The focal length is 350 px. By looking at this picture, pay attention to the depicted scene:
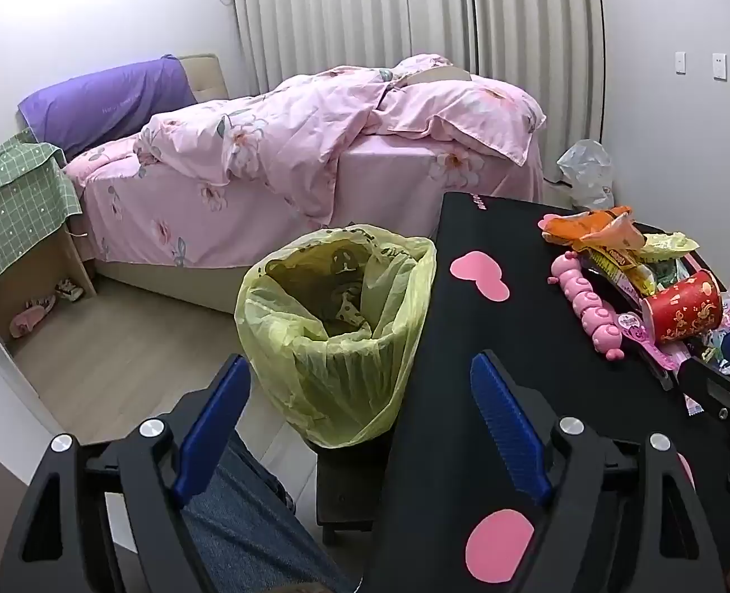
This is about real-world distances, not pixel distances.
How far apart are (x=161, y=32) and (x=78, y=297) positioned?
179.4 centimetres

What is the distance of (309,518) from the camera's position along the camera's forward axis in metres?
0.629

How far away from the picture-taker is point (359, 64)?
80.40 inches

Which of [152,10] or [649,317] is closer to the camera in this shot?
[649,317]

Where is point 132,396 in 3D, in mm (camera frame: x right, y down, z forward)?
(-726, 329, 871)

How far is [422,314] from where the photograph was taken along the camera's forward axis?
334 mm

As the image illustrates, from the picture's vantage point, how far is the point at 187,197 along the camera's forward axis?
2.758 feet

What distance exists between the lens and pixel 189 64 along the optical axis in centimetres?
173.8

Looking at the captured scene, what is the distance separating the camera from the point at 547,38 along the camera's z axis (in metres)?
1.499

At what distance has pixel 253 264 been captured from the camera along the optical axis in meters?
0.895

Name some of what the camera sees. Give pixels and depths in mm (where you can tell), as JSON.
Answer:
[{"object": "green cloth", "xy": [10, 211]}, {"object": "red paper cup", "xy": [685, 307]}, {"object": "yellow bag", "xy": [335, 318], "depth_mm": 481}]

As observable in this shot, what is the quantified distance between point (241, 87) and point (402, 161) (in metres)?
2.490

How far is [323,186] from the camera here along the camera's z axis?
65.7 centimetres

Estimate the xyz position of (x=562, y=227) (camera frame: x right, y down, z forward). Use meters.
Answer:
(0.258, -0.085, 0.389)

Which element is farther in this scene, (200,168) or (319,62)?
(319,62)

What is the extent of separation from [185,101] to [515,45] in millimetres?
2170

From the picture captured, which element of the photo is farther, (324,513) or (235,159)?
(235,159)

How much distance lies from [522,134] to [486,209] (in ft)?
0.546
